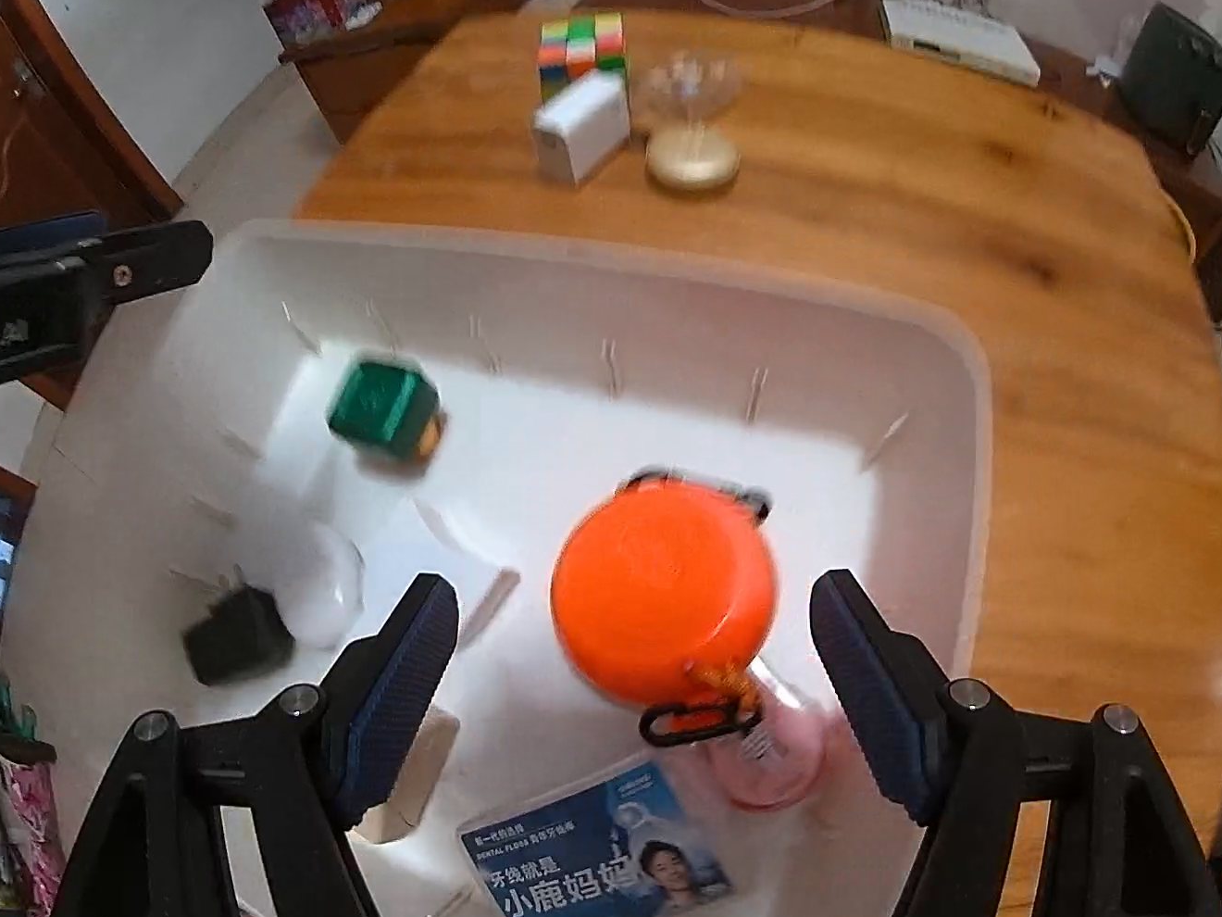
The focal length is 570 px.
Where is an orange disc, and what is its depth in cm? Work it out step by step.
Pixel: (660, 597)
Endpoints: (550, 601), (779, 583)
Apparent span = sqrt((779 - 550)^2 + (601 - 583)^2) = 230 px
Physical span ≈ 7.1 cm
Distance = focal length * physical span / apparent span = 570 * 7.1 / 230 = 17.6 cm
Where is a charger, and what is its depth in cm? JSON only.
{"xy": [233, 635], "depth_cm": 19.0}
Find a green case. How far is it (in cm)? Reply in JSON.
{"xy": [377, 405], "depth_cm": 20.8}
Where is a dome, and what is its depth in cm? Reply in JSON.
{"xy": [317, 590], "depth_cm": 20.1}
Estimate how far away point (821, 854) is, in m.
0.15
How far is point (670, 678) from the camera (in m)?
0.15
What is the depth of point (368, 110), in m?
1.08
